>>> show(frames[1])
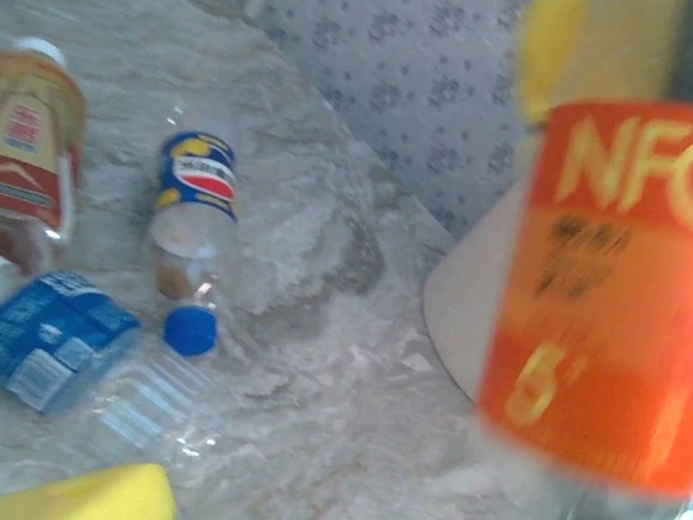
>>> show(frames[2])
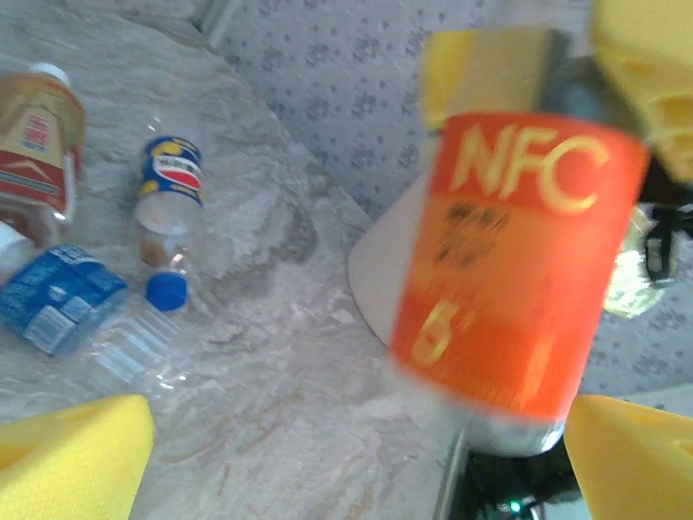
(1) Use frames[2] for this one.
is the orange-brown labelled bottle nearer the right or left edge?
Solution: Left.
